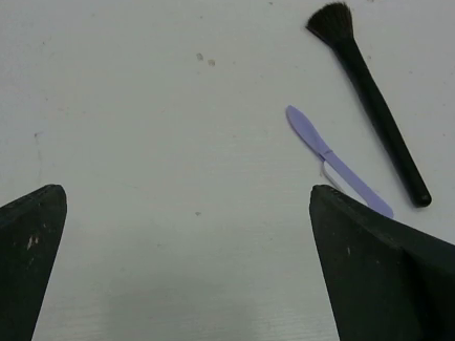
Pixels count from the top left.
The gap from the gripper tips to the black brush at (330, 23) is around 259 mm.
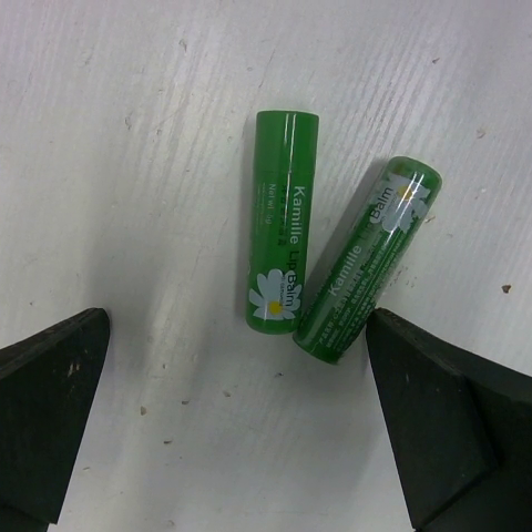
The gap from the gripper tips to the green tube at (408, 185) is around 70 mm.
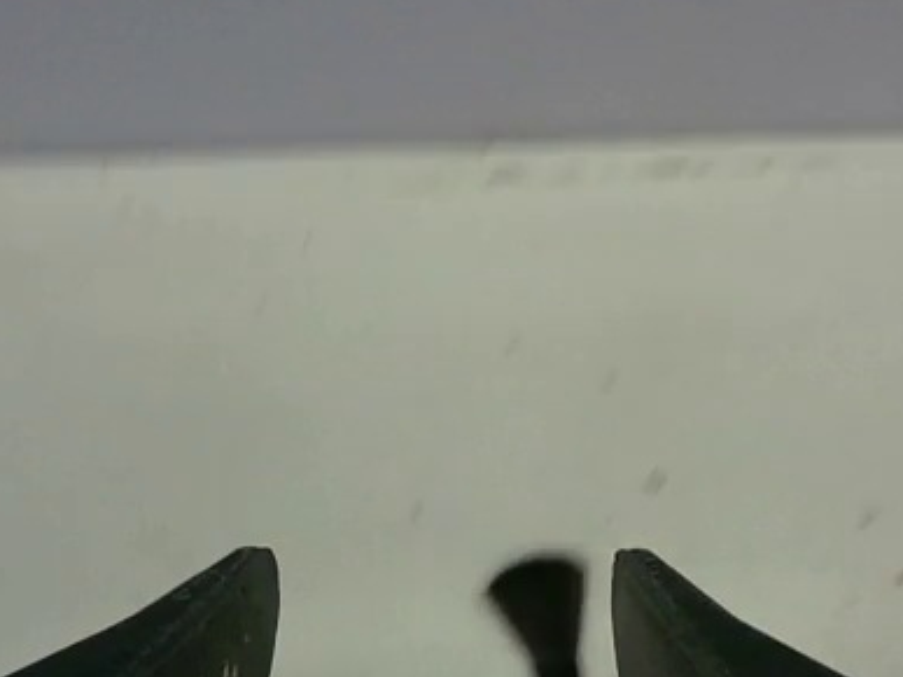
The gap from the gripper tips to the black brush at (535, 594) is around 207 mm.
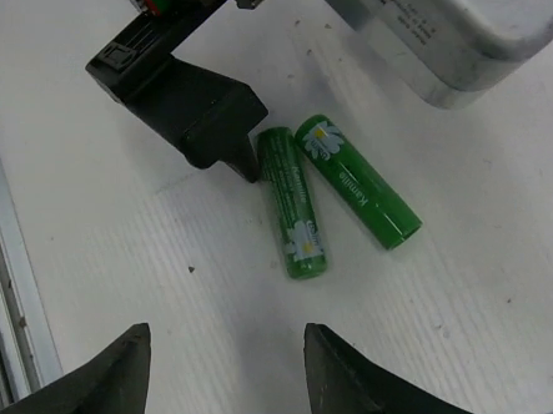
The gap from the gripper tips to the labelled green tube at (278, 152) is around 100 mm.
